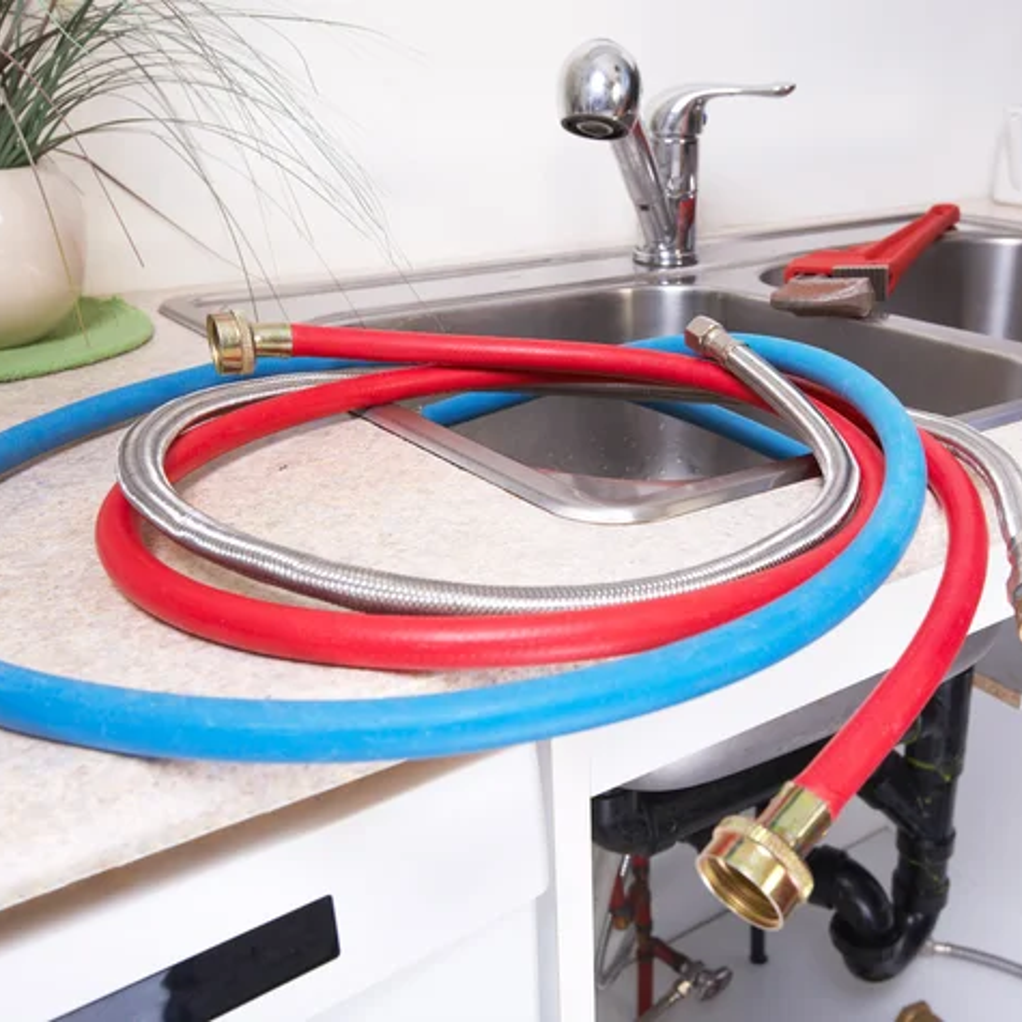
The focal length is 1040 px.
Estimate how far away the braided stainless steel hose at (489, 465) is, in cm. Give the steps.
Edges: (117, 469), (862, 474)
Actual span ≈ 29.9 cm
Span in the image = √((862 − 117)² + (474 − 469)²) = 745 px
Depth = focal length × actual span / span in the image = 1040 × 29.9 / 745 = 41.7 cm
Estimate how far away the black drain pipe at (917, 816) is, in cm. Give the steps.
Edges: (970, 671), (862, 979)
Actual span ≈ 33.1 cm
Span in the image = √((970 − 862)² + (979 − 671)²) = 326 px
Depth = focal length × actual span / span in the image = 1040 × 33.1 / 326 = 105.6 cm
